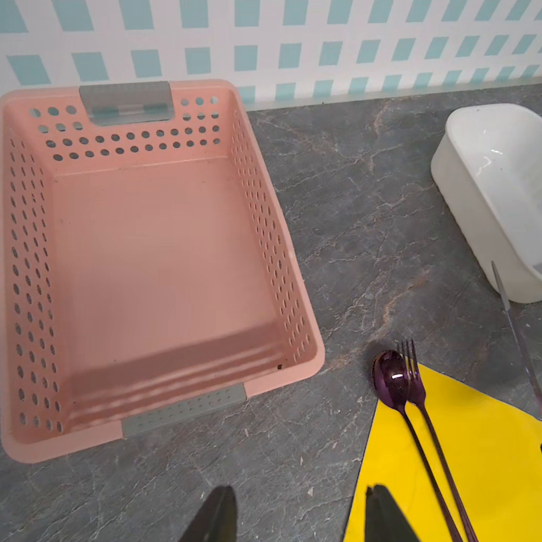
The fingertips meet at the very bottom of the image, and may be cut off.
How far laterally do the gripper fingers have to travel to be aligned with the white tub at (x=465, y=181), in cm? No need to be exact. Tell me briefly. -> Probably 20 centimeters right.
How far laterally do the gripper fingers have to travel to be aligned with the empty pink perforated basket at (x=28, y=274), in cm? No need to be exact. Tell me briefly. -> Probably 21 centimeters left.
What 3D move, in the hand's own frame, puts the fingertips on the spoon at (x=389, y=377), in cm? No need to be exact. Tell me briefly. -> Move 9 centimeters right, 12 centimeters down and 21 centimeters forward.
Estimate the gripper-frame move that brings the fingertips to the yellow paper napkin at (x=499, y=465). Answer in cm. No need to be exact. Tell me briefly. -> It's 20 centimeters right, 20 centimeters down and 18 centimeters forward.
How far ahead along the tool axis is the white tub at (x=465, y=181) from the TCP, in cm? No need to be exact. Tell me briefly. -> 37 centimeters forward.
